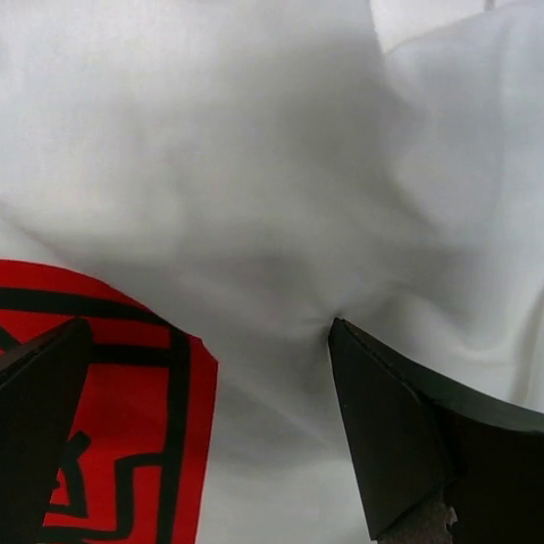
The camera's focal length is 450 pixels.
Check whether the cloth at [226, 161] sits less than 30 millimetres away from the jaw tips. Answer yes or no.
No
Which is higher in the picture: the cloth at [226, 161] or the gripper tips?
The cloth at [226, 161]
